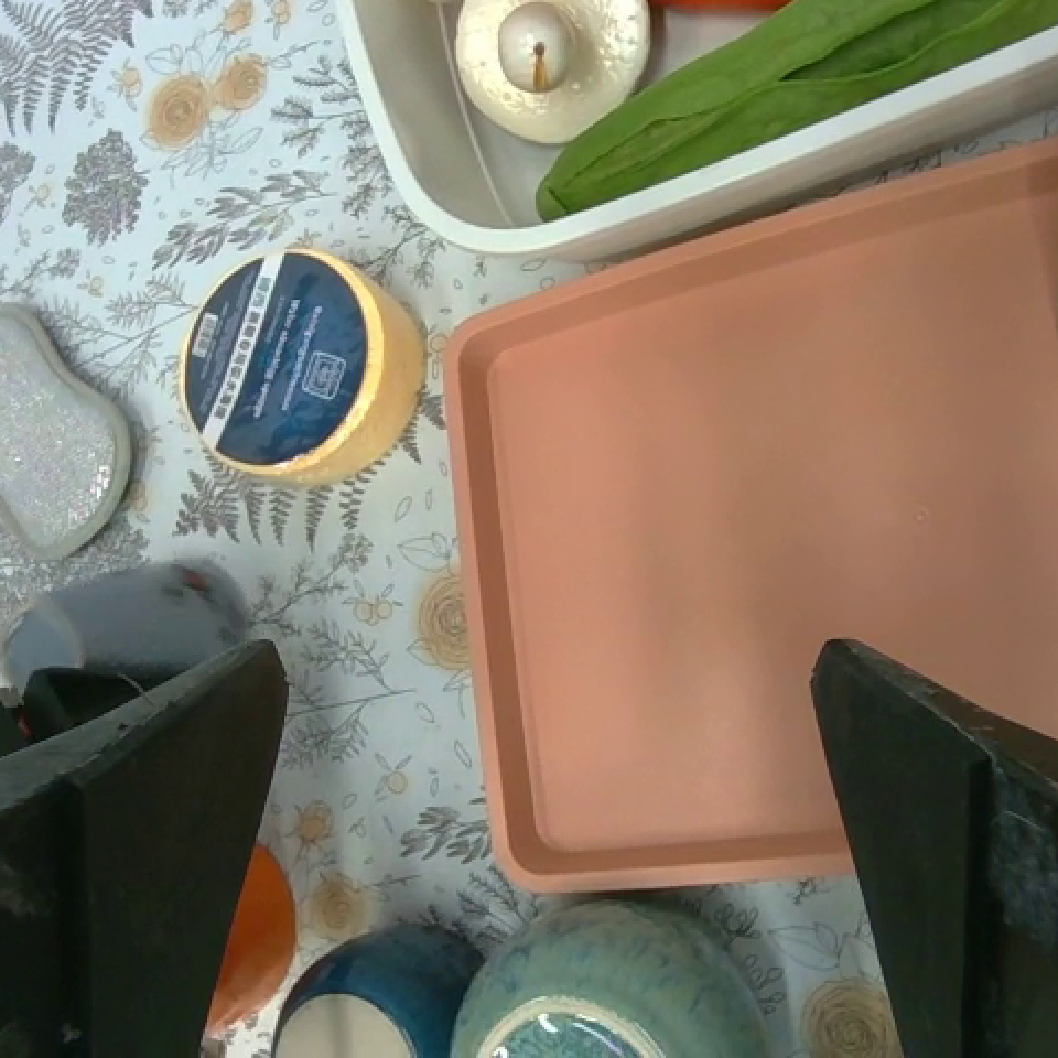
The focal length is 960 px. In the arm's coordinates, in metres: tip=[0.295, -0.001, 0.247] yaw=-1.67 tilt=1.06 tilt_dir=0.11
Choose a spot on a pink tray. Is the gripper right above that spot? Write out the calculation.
Pink tray: pixel (759, 554)
Going straight down, the gripper lands at: (767, 669)
Error right in the image ≈ -0.001 m
Error up in the image ≈ 0.043 m
Image right, in the arm's axes = (cos(yaw), sin(yaw)) = (cos(-1.67), sin(-1.67)) = (-0.099, -0.995)
Image up, in the arm's axes = (-sin(yaw), cos(yaw)) = (0.995, -0.099)
Move = error right · image right + error up · image up = -0.001 · (-0.099, -0.995) + 0.043 · (0.995, -0.099) = (0.043, -0.003) m
New position = tip + move = (0.295, -0.001) + (0.043, -0.003) = (0.338, -0.004) m
Distance to move = √(0.043² + (-0.003)²) = 0.043 m
Lined up (within 0.02 m)? 0.043 ≥ 0.02, so no
